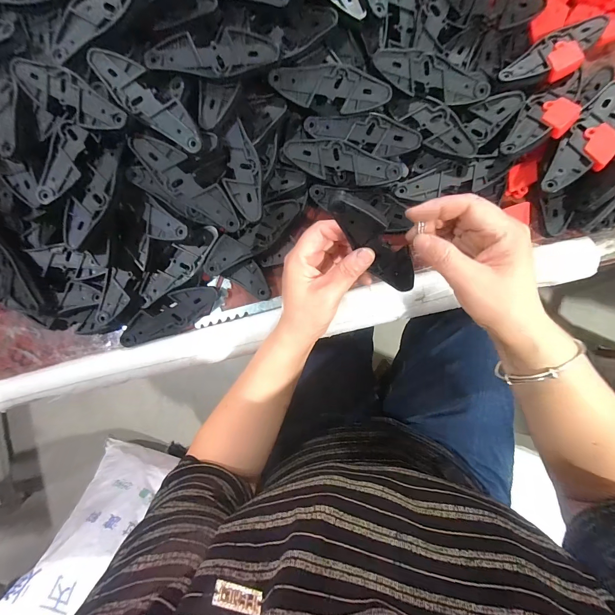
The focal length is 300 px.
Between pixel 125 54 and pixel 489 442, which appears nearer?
pixel 125 54

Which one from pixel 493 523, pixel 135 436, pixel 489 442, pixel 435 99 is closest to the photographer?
pixel 493 523

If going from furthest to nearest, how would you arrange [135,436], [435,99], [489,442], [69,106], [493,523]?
[135,436]
[489,442]
[435,99]
[69,106]
[493,523]

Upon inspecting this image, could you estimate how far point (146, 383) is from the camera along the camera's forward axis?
3.499ft

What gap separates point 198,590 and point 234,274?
270 mm

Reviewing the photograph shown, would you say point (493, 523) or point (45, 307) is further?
point (45, 307)

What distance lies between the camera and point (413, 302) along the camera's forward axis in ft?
1.114

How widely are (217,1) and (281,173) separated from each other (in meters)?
0.156

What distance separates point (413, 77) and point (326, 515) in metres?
0.406

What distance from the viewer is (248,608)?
0.165 m

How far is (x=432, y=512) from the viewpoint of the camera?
0.224m

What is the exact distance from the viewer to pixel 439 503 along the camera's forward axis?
0.743 feet

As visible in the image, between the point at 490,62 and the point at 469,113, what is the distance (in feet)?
0.210

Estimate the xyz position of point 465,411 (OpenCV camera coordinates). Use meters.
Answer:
(0.232, 0.152, 0.446)

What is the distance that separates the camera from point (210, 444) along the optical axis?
12.70 inches

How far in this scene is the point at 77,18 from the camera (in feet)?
0.917

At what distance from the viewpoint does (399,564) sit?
202 mm

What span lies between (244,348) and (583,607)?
0.311m

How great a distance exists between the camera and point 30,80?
0.286 metres

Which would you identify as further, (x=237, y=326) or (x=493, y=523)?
(x=237, y=326)

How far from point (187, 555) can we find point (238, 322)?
21.2 cm

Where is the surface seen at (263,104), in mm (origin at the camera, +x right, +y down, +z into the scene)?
(-48, -219, 327)

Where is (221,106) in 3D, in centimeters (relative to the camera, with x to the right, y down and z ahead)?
(-8.6, -20.0, 30.2)
